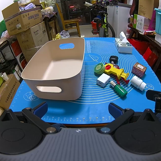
Query: Along the viewing direction, how far away is pixel x=24, y=99 in centimetres?
Result: 33 cm
Query: Along the viewing direction, how far away is the empty beige bin at pixel x=53, y=69 in centimetres?
Result: 45 cm
Query: Along the viewing direction, how far away is pixel x=49, y=76 in centimetres?
Result: 41 cm
Query: Along the viewing direction, how far away is pixel x=41, y=27 in centimetres?
Result: 100 cm
Query: Along the viewing direction, how far away is the blue mat at pixel x=78, y=111 in centimetres?
Result: 28 cm
Query: Along the viewing direction, how far away is pixel x=142, y=51 in centimetres?
Result: 102 cm
Query: Quick one: depth of pixel x=11, y=20 in centimetres?
Result: 61 cm
Query: From the empty beige bin at pixel x=53, y=69, how far is the blue mat at pixel x=78, y=111 in centimetres?
Result: 26 cm
